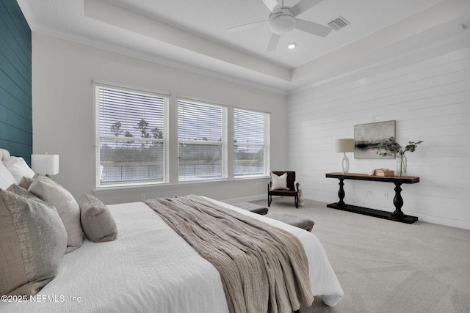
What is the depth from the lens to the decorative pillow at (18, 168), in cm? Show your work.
Edge pixels: (12, 156), (27, 178)
Actual size across the view ≈ 21.6 cm
Size in pixels = √((27 − 12)² + (178 − 156)²) = 27 px
Focal length ≈ 220 px
Distance = focal length × actual size / size in pixels = 220 × 21.6 / 27 = 176.0 cm
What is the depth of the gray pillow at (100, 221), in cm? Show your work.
Edge pixels: (94, 196), (94, 242)
Actual size across the view ≈ 30.1 cm
Size in pixels = 242 − 196 = 46 px
Distance = focal length × actual size / size in pixels = 220 × 30.1 / 46 = 144.0 cm
